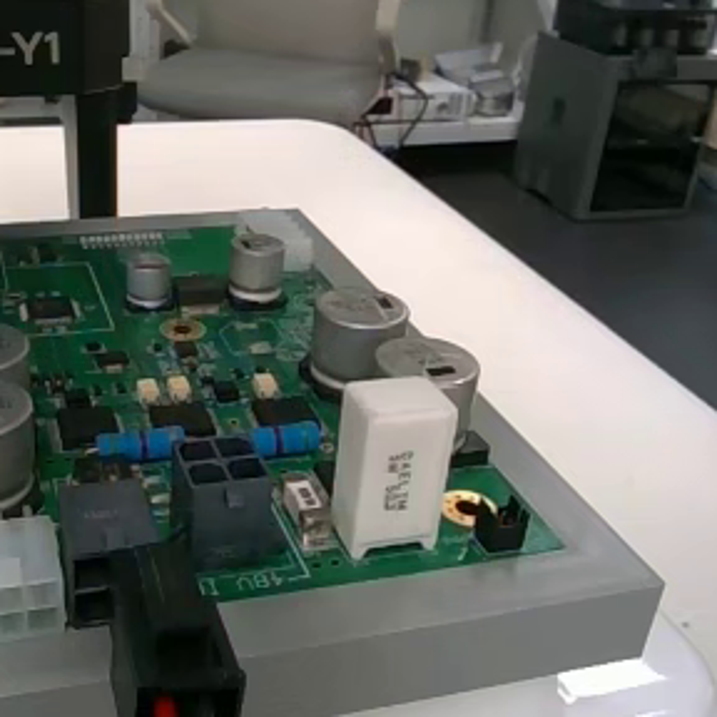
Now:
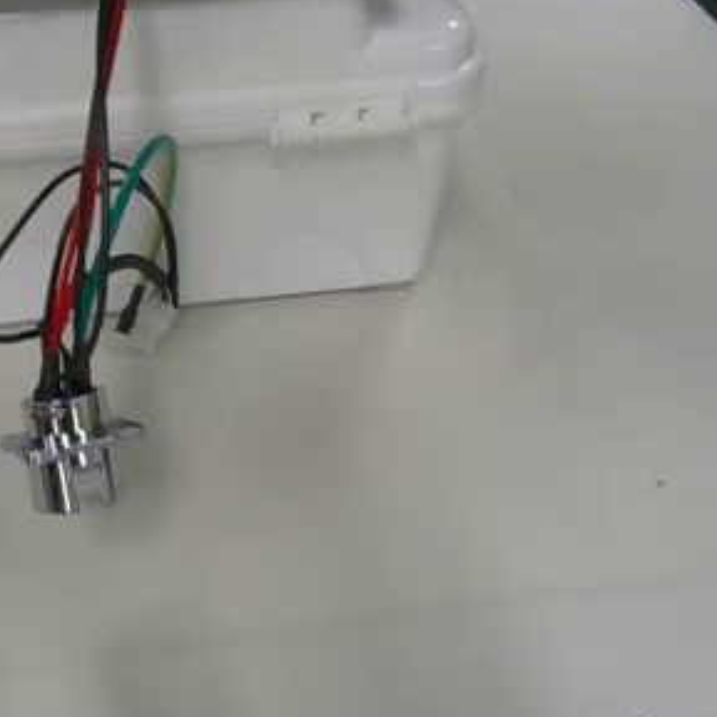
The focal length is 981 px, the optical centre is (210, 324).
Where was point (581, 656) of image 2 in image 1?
out of view
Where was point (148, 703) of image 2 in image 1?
out of view
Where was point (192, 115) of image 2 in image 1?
out of view
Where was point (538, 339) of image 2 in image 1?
out of view
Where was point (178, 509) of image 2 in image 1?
out of view
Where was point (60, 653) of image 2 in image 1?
out of view
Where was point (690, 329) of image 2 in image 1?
out of view
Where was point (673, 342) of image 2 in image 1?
out of view
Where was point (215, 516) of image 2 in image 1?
out of view
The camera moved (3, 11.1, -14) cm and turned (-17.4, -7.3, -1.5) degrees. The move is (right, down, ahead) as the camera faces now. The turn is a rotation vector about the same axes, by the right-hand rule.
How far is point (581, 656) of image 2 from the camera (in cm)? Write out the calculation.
In image 1: out of view, so can't triangulate
Depth ≈ 27.6 cm
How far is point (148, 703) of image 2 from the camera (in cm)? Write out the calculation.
In image 1: out of view, so can't triangulate
Depth ≈ 26.7 cm
